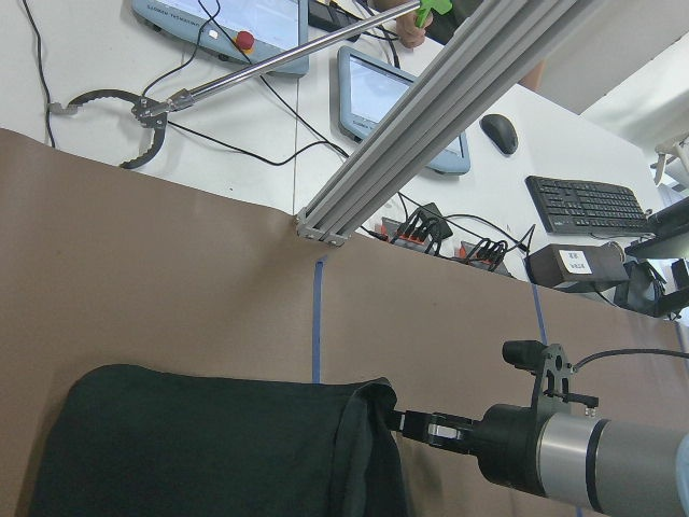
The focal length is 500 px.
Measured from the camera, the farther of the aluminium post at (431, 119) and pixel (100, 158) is pixel (100, 158).
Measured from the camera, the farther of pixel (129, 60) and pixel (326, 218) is pixel (129, 60).
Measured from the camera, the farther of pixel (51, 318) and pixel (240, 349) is pixel (240, 349).
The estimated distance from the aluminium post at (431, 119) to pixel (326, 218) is 19 cm.
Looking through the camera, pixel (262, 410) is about 51 cm away.
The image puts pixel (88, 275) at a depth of 49 cm.
